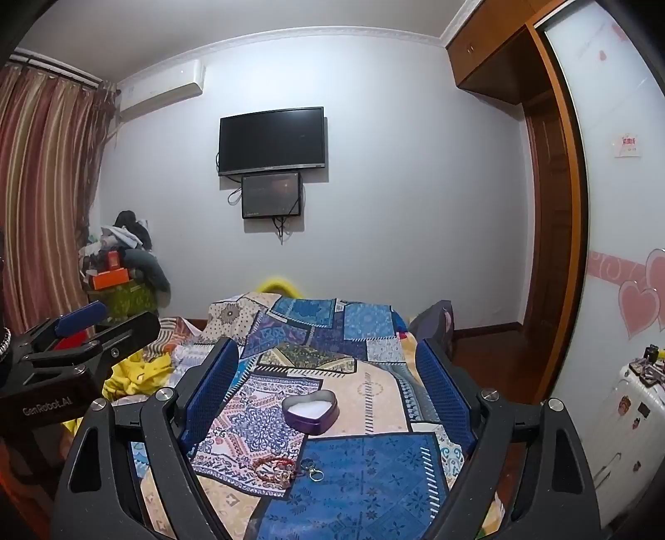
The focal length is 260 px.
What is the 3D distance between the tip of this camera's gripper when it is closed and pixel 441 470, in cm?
30.6

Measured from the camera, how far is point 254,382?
20.87 inches

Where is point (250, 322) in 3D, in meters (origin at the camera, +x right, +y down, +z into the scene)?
(-0.257, 0.167, 0.865)

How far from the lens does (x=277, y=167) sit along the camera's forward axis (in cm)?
153.0

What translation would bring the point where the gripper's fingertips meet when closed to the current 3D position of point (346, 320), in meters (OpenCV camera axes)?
(0.090, 0.144, 0.874)

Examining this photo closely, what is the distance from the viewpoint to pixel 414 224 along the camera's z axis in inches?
65.38

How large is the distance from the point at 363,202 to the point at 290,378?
1.347 meters

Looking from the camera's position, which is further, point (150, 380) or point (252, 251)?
point (252, 251)

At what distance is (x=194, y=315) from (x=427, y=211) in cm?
189.6

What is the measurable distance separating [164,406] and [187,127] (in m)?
2.119

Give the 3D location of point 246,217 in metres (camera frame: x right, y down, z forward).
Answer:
(-0.504, -0.372, 1.602)

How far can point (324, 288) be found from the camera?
176.5 cm

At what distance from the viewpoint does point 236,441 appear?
325 millimetres

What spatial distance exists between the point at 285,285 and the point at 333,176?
0.806m

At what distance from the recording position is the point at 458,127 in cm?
149.8

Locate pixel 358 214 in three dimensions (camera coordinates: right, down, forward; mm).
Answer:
(226, -400, 1654)

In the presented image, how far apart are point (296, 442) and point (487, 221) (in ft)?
6.389

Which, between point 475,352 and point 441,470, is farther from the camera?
point 475,352

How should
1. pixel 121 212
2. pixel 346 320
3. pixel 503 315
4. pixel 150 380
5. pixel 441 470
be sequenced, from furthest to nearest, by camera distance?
1. pixel 503 315
2. pixel 121 212
3. pixel 346 320
4. pixel 150 380
5. pixel 441 470

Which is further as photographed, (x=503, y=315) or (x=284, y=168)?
(x=503, y=315)

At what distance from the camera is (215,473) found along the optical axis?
0.248 metres

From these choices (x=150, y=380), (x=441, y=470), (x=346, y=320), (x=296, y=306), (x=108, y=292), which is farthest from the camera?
(x=108, y=292)

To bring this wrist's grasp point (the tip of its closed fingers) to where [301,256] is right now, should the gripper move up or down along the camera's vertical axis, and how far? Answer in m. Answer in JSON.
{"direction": "up", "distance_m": 0.162}

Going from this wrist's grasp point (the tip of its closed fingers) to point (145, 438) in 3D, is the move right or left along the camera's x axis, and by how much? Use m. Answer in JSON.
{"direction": "left", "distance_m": 0.052}

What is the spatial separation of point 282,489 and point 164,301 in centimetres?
198.8

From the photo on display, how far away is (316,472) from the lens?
0.278 m

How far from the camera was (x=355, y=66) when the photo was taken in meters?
1.418
